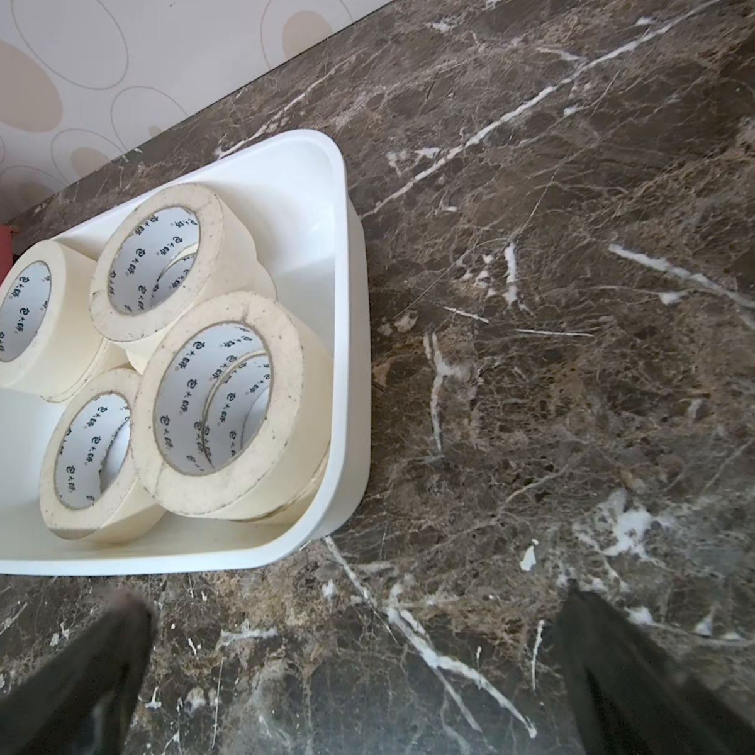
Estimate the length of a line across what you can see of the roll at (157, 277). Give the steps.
Real size ≈ 12.0 cm
Endpoints: (92, 315), (245, 227)
Apparent size = √((245 - 92)² + (315 - 227)²) = 177 px
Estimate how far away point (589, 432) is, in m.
0.217
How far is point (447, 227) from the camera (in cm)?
29.2
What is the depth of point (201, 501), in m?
0.207
